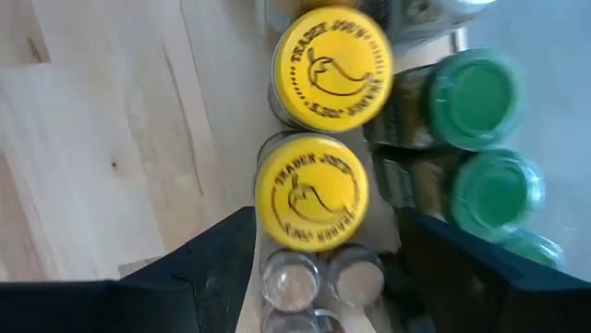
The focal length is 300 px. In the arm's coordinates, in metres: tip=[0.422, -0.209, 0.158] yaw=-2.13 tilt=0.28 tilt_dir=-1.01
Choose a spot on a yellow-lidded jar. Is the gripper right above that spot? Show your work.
Yellow-lidded jar: pixel (312, 192)
Where the gripper would land: (323, 210)
Offset right in the picture ≈ -0.004 m
Offset up in the picture ≈ 0.007 m
Picture right, in the arm's axes = (cos(yaw), sin(yaw)) = (cos(-2.13), sin(-2.13)) = (-0.531, -0.848)
Picture up, in the arm's axes = (-sin(yaw), cos(yaw)) = (0.848, -0.531)
Move = offset right × picture right + offset up × picture up = -0.004 × (-0.531, -0.848) + 0.007 × (0.848, -0.531) = (0.008, 0.000) m
Target = tip + move = (0.422, -0.209) + (0.008, 0.000) = (0.430, -0.209) m
Distance to move = √(0.008² + 0.000²) = 0.008 m
Lined up (within 0.02 m)? 0.008 < 0.02, so yes
